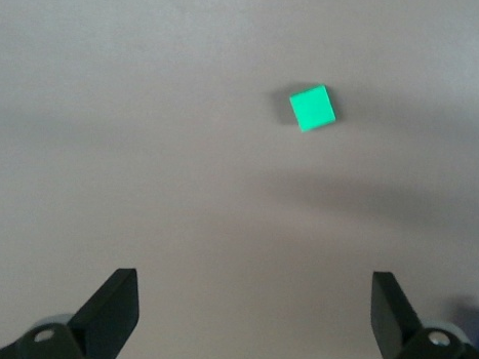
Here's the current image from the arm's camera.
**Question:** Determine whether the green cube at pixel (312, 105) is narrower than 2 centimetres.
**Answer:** No

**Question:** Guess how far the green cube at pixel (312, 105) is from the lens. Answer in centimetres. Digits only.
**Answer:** 37.4

